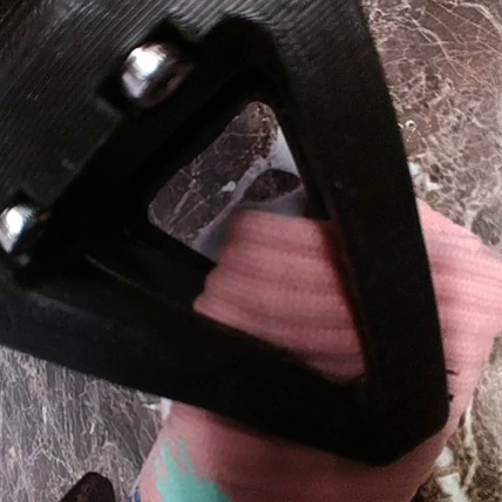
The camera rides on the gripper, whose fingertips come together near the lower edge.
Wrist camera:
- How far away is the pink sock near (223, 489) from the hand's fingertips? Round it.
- 4 centimeters
